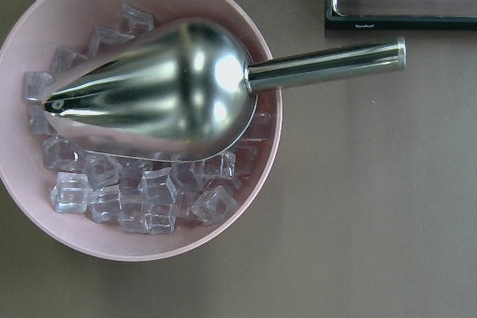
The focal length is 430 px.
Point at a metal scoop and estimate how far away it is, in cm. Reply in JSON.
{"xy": [170, 96], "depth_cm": 27.6}
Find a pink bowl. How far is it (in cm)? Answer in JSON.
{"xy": [60, 20], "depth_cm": 31.0}
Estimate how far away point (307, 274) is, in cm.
38.3
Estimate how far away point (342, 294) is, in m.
0.382
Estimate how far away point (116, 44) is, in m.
0.328
